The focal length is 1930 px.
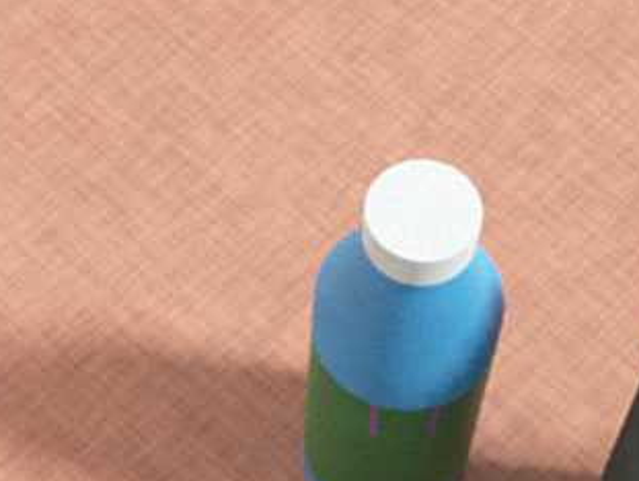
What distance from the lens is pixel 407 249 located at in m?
0.49

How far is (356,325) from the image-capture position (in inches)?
20.50

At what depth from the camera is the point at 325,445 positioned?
585 millimetres

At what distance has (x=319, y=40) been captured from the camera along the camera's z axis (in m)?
0.72

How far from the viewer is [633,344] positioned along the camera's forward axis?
659mm
